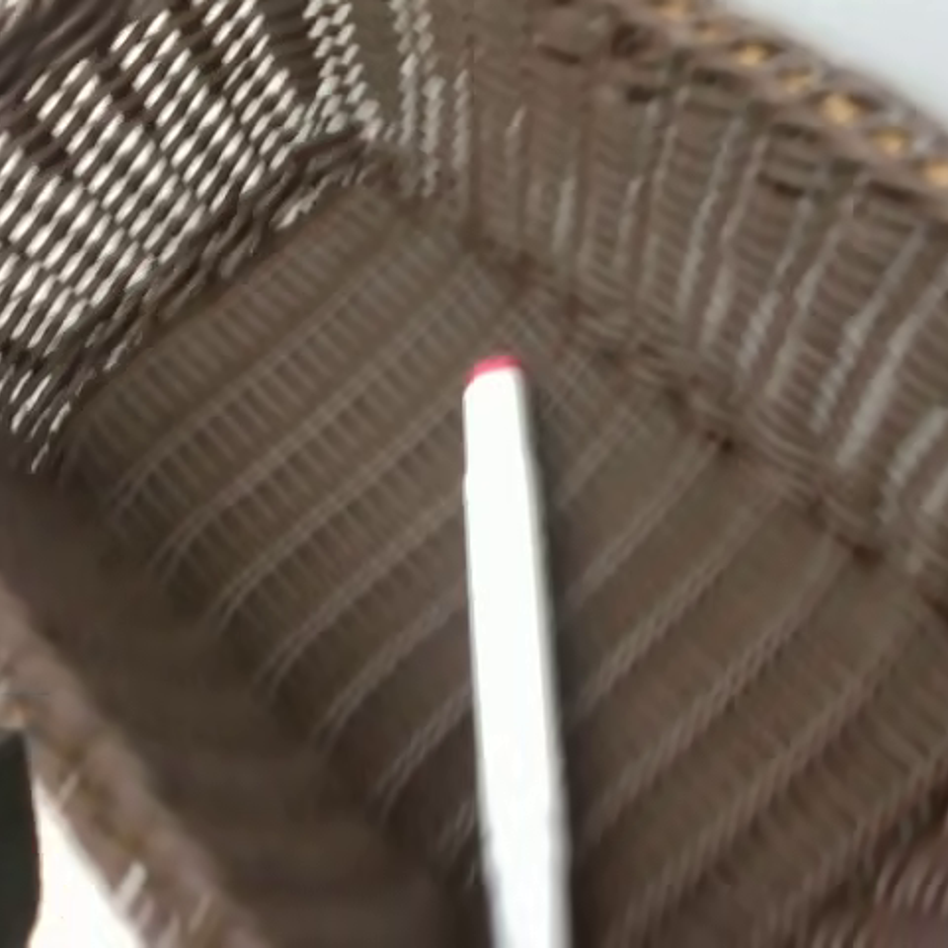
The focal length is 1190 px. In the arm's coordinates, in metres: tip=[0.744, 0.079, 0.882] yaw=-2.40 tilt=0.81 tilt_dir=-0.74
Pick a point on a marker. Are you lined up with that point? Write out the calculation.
Marker: at (510, 613)
Spot straight below the gripper: (556, 898)
Gap right in the picture: about -0.008 m
Gap up in the picture: about 0.062 m
Picture right, in the arm's axes = (cos(yaw), sin(yaw)) = (cos(-2.40), sin(-2.40)) = (-0.737, -0.675)
Picture up, in the arm's axes = (-sin(yaw), cos(yaw)) = (0.675, -0.737)
Move = gap right * picture right + gap up * picture up = -0.008 * (-0.737, -0.675) + 0.062 * (0.675, -0.737) = (0.048, -0.040) m
New position = tip + move = (0.744, 0.079) + (0.048, -0.040) = (0.792, 0.039) m
Distance to move = sqrt(0.048^2 + (-0.040)^2) = 0.062 m
Lined up (within 0.02 m)? 0.062 >= 0.02, so no
